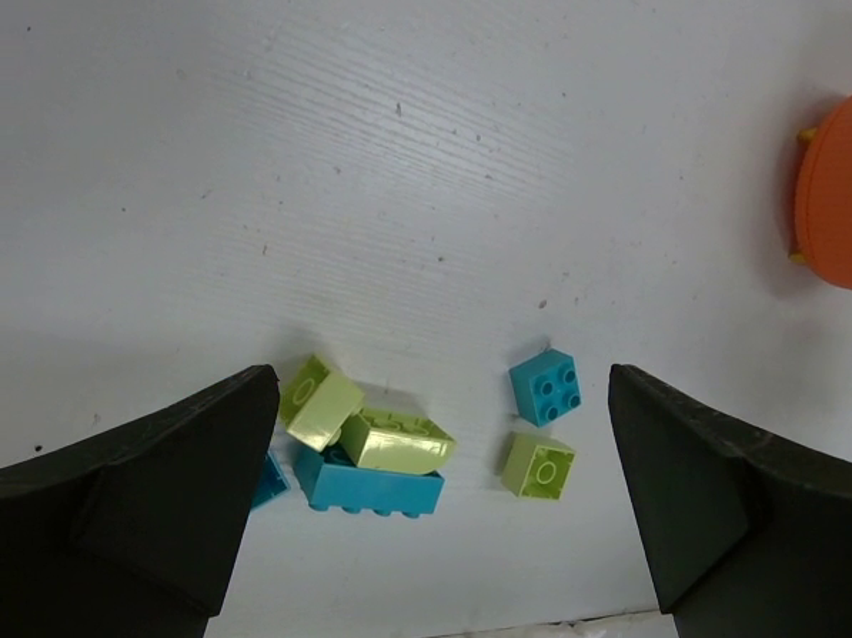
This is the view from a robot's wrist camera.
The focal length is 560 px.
> After rotating the picture a whole turn, is the small teal brick @ <547, 390> on the left or right of the lime brick @ <321, 397>?
right
> Imagine looking back at the camera from the far side of the scene. Would the small teal brick @ <547, 390> be on your left or right compared to the lime brick @ <321, 397>?
left
